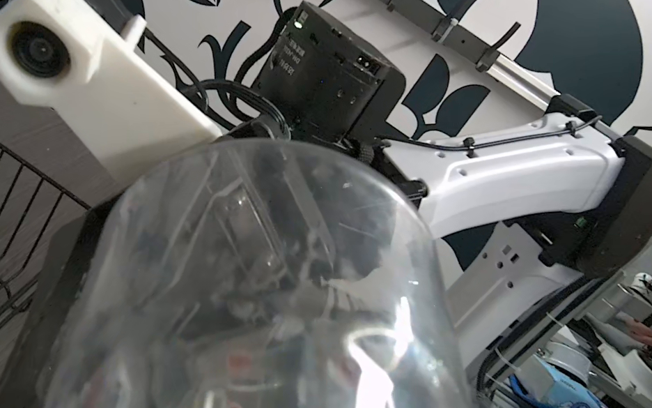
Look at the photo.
Let me check the distance from the surface at (110,0) to the surface at (303,88).
Options: 3.8 in | 8.3 in | 5.6 in
Answer: 3.8 in
Please report the distance between the lens and the surface at (79,17).
Options: 5.5 in | 11.7 in | 8.0 in | 17.0 in
Answer: 5.5 in
I want to know how far the surface at (513,279) is from the surface at (63,34).
Options: 16.1 in | 23.2 in
Answer: 16.1 in
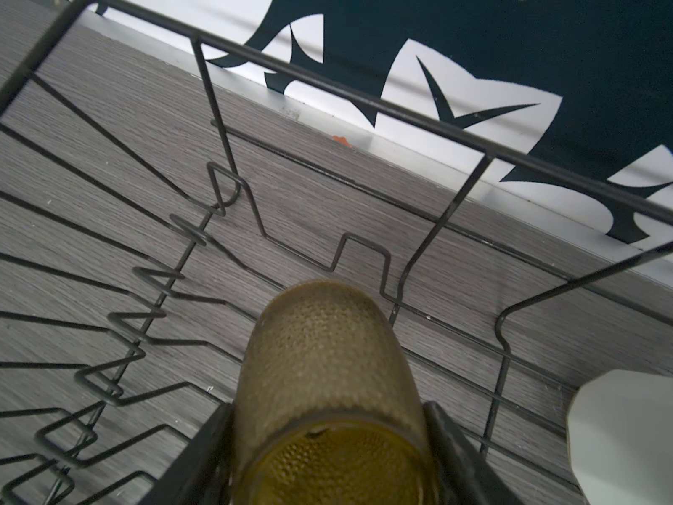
Let me check the distance from the surface at (356,159) to the surface at (533,246).
Options: 11.4 in | 6.2 in | 3.4 in | 1.8 in
Answer: 6.2 in
Please report the distance between the lens and the surface at (356,159).
Options: 9.8 in | 30.9 in | 17.4 in | 55.0 in
Answer: 9.8 in
I want to know how far the surface at (190,116) is from the surface at (626,364).
Options: 15.5 in | 31.9 in
Answer: 15.5 in
